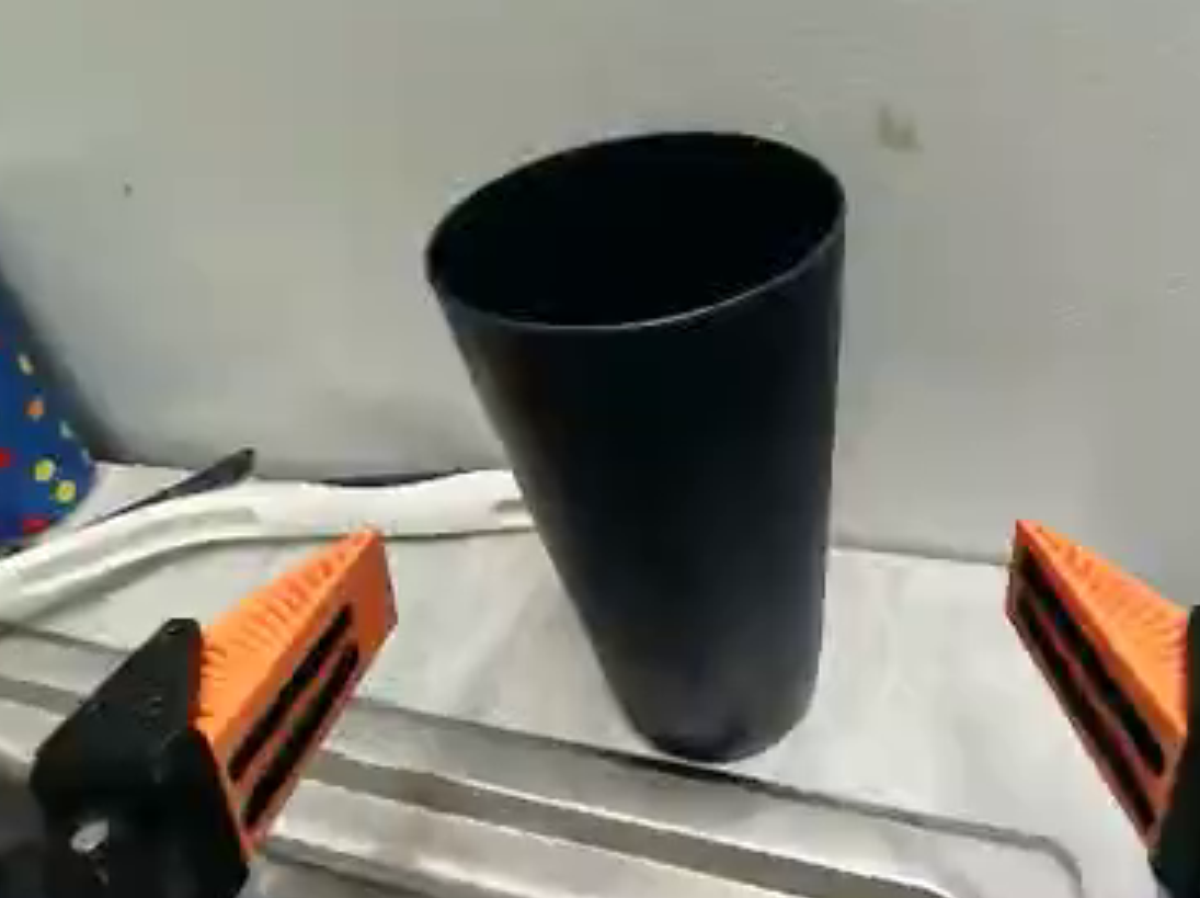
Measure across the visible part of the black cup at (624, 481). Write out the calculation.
Actual span ≈ 15.5 cm
Endpoints: (615, 691), (641, 136)
Span in the image = sqrt((641 - 615)^2 + (691 - 136)^2) = 556 px
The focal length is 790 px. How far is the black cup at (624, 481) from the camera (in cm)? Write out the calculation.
Distance from the camera = focal length * actual span / span in the image = 790 * 15.5 / 556 = 22.0 cm
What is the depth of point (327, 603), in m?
0.152
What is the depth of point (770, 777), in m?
0.234
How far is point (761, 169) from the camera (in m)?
0.186
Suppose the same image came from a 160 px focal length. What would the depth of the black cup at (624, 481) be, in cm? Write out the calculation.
Distance from the camera = focal length * actual span / span in the image = 160 * 15.5 / 556 = 4.5 cm
